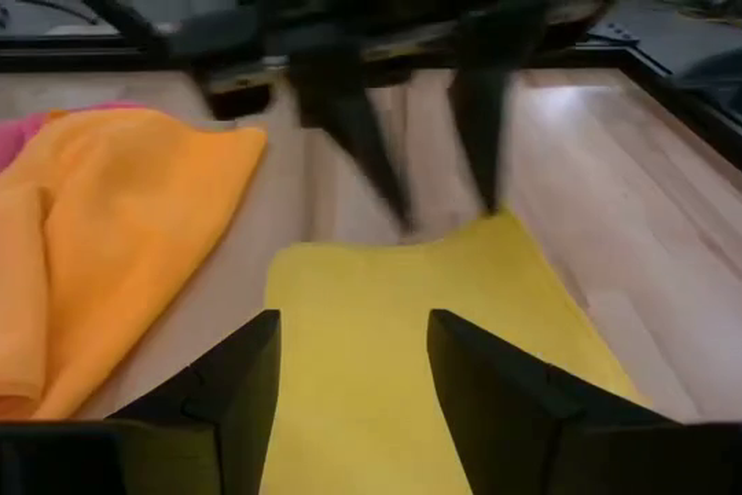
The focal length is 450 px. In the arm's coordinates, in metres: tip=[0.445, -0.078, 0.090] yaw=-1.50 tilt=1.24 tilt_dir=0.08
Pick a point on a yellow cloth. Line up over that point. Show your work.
Yellow cloth: pixel (360, 440)
Where the gripper would land: (352, 488)
Offset right in the picture ≈ 0.004 m
Offset up in the picture ≈ 0.019 m
Picture right, in the arm's axes = (cos(yaw), sin(yaw)) = (cos(-1.50), sin(-1.50)) = (0.071, -0.997)
Picture up, in the arm's axes = (-sin(yaw), cos(yaw)) = (0.997, 0.071)
Move = offset right × picture right + offset up × picture up = 0.004 × (0.071, -0.997) + 0.019 × (0.997, 0.071) = (0.019, -0.003) m
New position = tip + move = (0.445, -0.078) + (0.019, -0.003) = (0.464, -0.081) m
Length of the move = √(0.019² + (-0.003)²) = 0.019 m
Lined up already (within 0.02 m)? 0.019 < 0.02, so yes
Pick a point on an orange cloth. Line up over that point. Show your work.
Orange cloth: pixel (68, 253)
Where the gripper would land: (352, 488)
Offset right in the picture ≈ -0.145 m
Offset up in the picture ≈ 0.106 m
Picture right, in the arm's axes = (cos(yaw), sin(yaw)) = (cos(-1.50), sin(-1.50)) = (0.071, -0.997)
Picture up, in the arm's axes = (-sin(yaw), cos(yaw)) = (0.997, 0.071)
Move = offset right × picture right + offset up × picture up = -0.145 × (0.071, -0.997) + 0.106 × (0.997, 0.071) = (0.095, 0.152) m
New position = tip + move = (0.445, -0.078) + (0.095, 0.152) = (0.540, 0.074) m
Length of the move = √(0.095² + 0.152²) = 0.179 m
Lined up already (within 0.02 m)? 0.179 ≥ 0.02, so no
